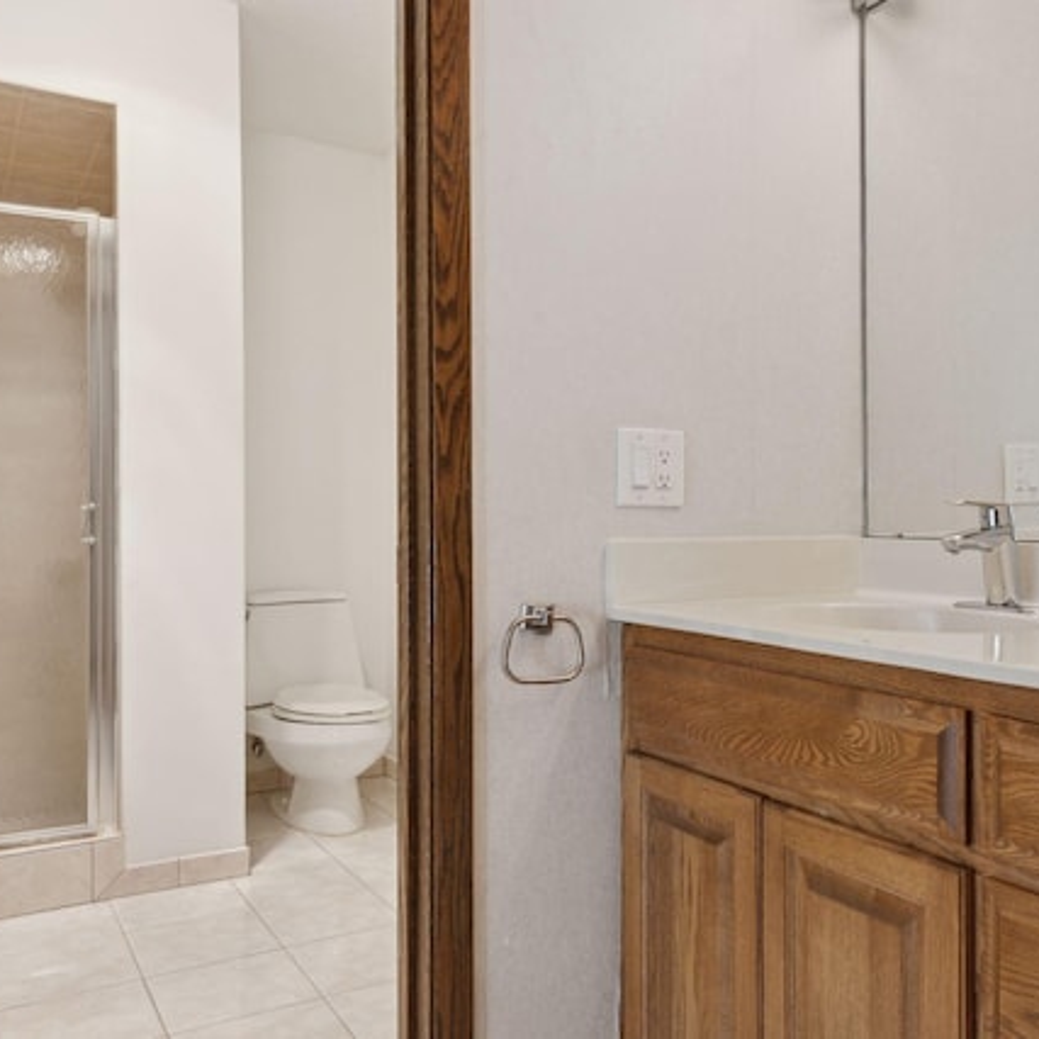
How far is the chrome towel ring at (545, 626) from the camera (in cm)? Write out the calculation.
Endpoints: (500, 651), (587, 651)
True size ≈ 12.1 cm
Apparent size = 587 - 500 = 87 px
Focal length ≈ 1020 px
Depth = focal length × true size / apparent size = 1020 × 12.1 / 87 = 141.9 cm
